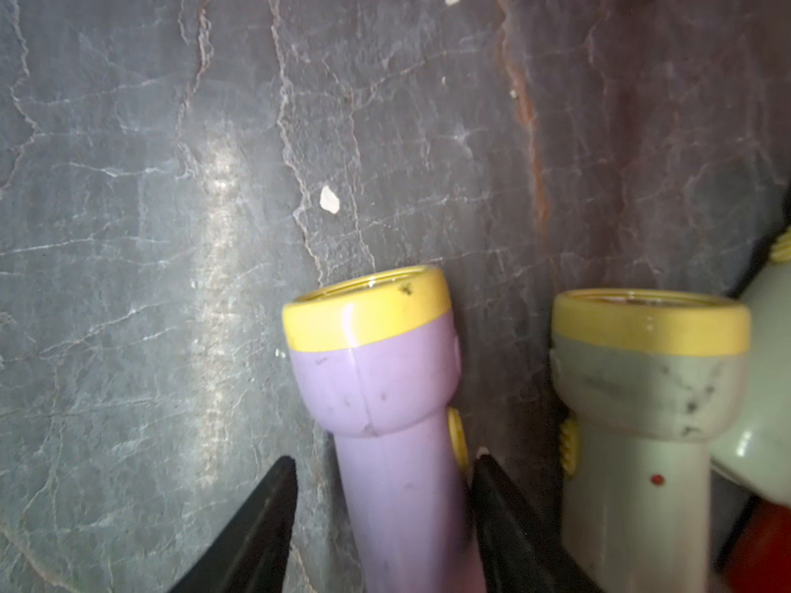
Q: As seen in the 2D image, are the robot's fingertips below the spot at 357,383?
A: yes
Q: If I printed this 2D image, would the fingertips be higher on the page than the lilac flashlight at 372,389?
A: no
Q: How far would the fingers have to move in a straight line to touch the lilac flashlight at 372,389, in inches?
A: 1.4 in
